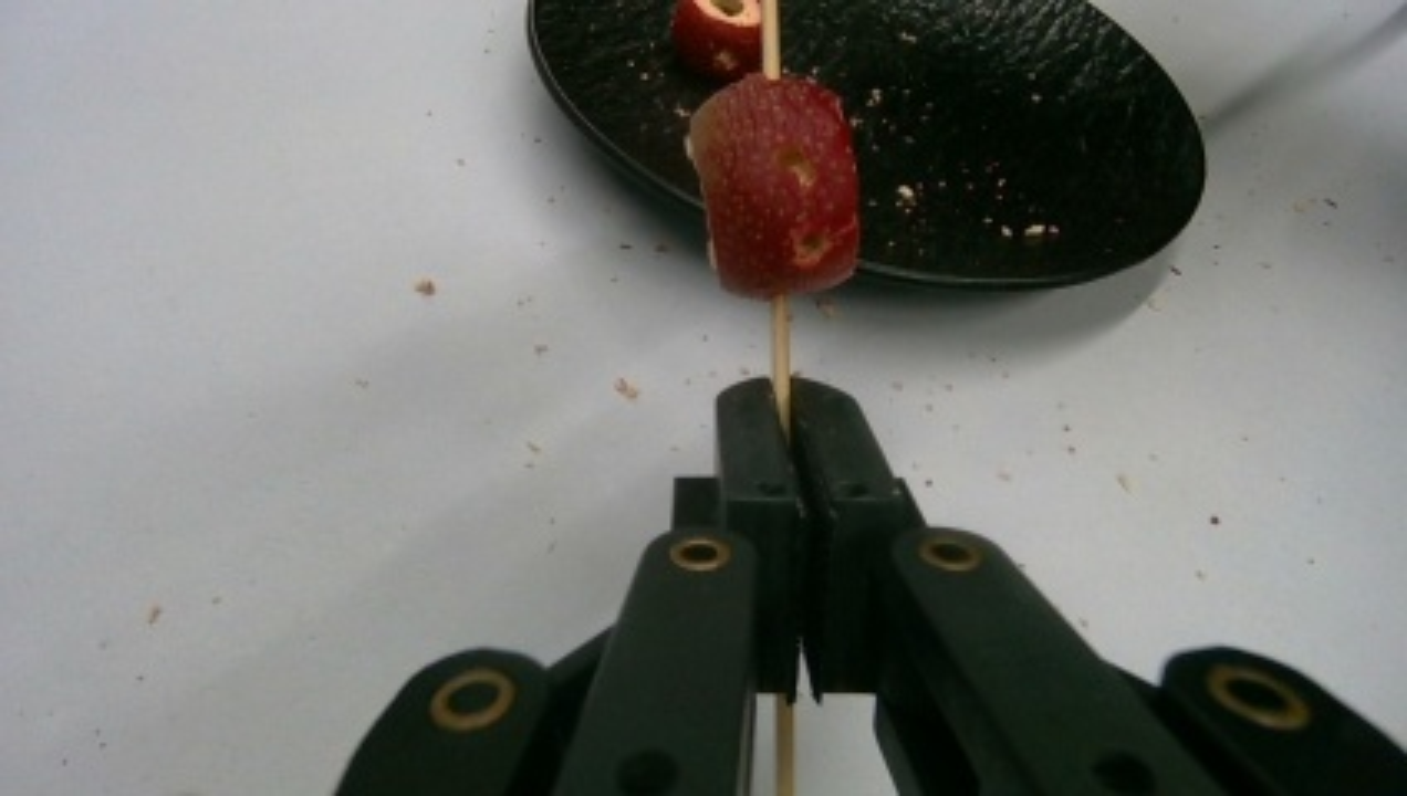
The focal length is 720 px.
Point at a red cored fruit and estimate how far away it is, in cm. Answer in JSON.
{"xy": [768, 127], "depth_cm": 7.8}
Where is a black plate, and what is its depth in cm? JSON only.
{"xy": [1033, 157], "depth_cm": 22.1}
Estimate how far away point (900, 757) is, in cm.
7.0
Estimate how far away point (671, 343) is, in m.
0.171
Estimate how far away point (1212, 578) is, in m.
0.154
